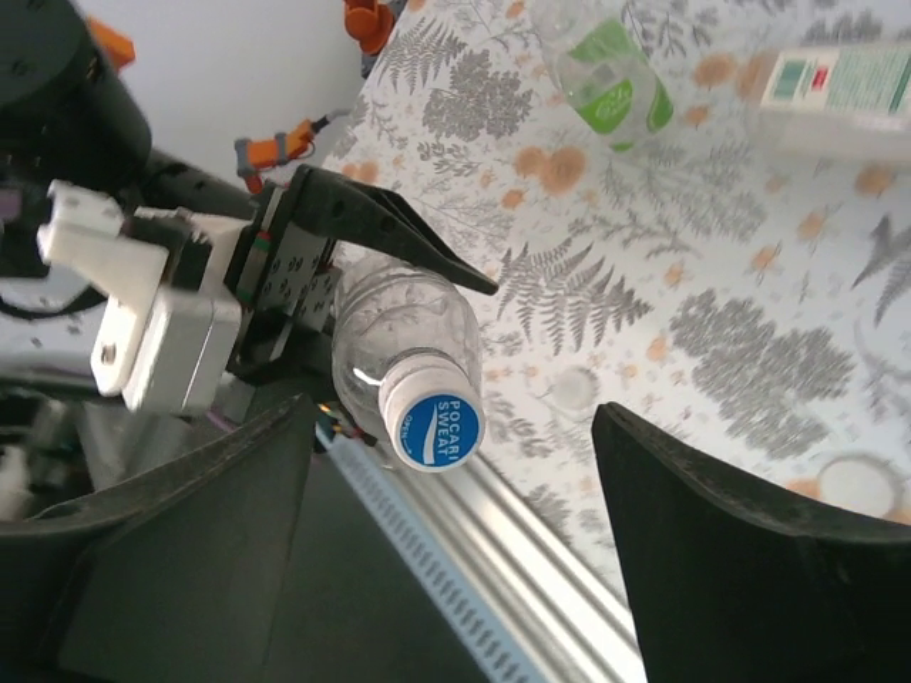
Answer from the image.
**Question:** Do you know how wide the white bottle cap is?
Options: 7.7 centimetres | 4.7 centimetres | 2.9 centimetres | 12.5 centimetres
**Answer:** 2.9 centimetres

